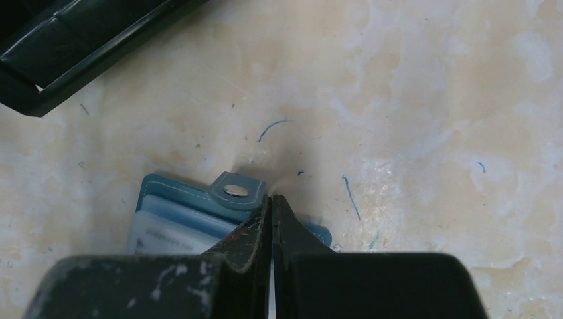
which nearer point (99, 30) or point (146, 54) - point (99, 30)
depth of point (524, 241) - 0.144 meters
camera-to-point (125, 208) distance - 0.160 meters
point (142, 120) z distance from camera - 0.155 meters
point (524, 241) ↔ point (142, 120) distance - 0.209 meters
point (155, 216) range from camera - 0.148 meters
